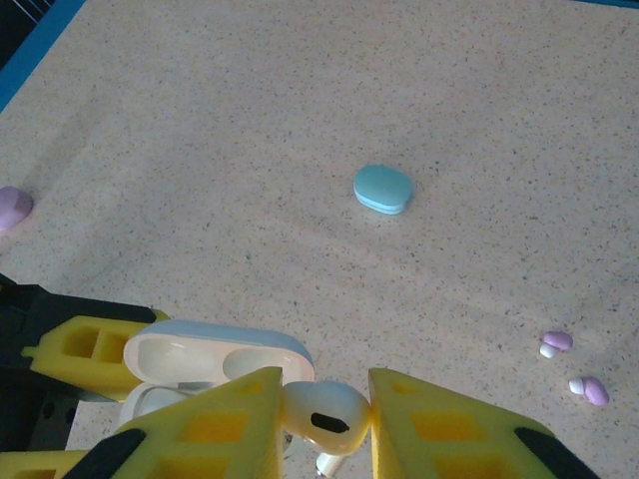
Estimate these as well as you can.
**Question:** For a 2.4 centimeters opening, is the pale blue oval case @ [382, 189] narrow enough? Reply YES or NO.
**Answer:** NO

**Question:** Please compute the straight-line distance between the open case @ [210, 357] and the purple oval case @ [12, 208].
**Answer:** 48.6 centimeters

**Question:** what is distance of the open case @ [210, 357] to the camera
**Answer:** 12.0 centimeters

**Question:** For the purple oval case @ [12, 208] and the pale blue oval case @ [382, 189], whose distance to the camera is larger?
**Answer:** The purple oval case

